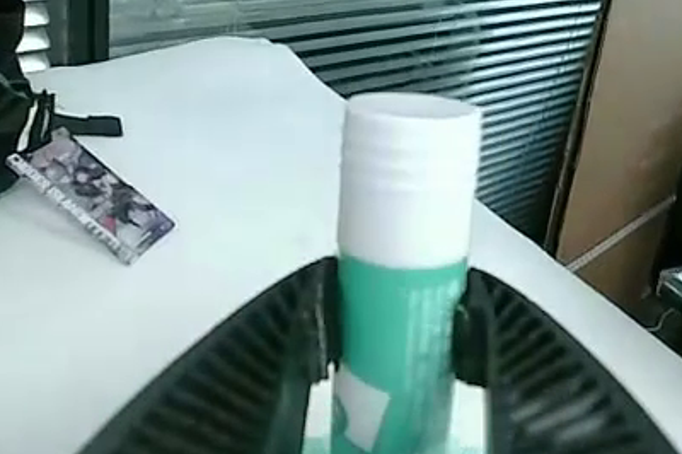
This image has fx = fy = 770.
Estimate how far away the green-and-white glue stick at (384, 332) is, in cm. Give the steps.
Real span ≈ 1.8 cm
Edges: (342, 330), (451, 336)
Apparent span = √((451 - 342)² + (336 - 330)²) = 109 px
Distance from the camera = focal length · real span / apparent span = 770 · 1.8 / 109 = 12.7 cm
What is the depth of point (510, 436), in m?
0.09
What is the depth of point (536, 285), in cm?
53.7
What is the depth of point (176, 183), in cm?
55.2
